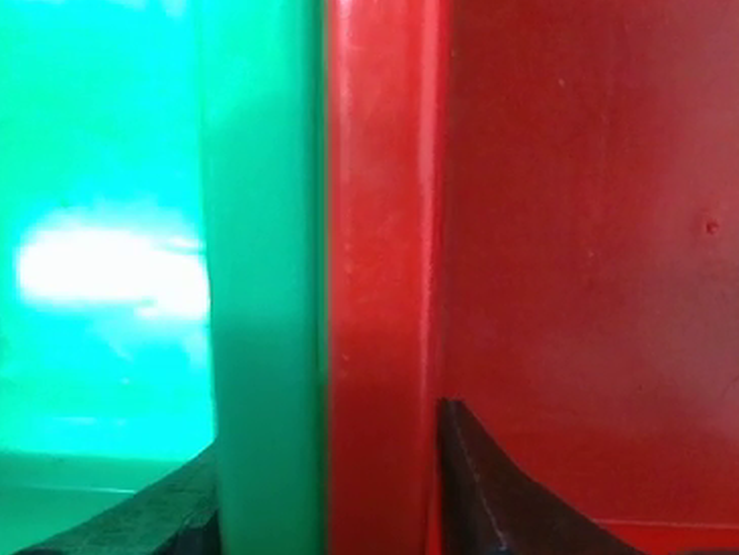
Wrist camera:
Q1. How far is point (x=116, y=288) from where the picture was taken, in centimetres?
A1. That's 16.1 cm.

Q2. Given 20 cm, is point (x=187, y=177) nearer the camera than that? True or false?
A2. True

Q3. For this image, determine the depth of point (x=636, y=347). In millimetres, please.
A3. 155 mm.

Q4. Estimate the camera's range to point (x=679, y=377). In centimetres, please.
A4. That's 15.6 cm.

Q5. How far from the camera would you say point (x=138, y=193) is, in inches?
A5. I'd say 6.1 in.

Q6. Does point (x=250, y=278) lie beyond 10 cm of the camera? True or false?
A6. False

